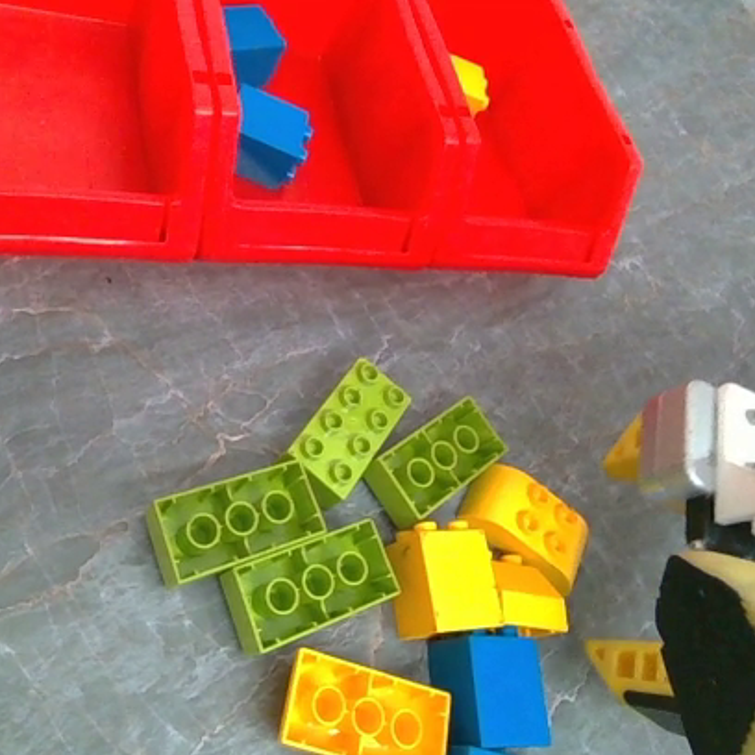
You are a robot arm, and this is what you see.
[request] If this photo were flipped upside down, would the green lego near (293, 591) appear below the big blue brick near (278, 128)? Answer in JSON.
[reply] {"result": "no"}
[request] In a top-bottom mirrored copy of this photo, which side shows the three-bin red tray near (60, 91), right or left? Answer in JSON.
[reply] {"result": "left"}
